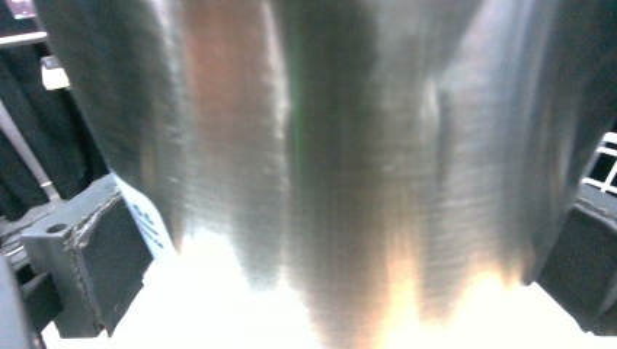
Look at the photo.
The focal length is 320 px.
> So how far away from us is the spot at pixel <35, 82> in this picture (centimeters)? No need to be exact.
169
